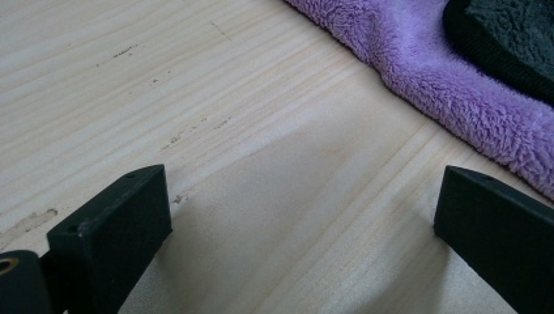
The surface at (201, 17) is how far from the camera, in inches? roughly 5.8in
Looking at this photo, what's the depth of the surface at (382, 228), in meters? roughly 0.098m
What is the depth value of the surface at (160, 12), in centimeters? roughly 15.0cm
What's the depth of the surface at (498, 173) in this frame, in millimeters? roughly 107mm
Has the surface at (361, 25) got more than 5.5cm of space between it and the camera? yes
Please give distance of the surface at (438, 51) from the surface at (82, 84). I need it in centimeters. roughly 15.9cm
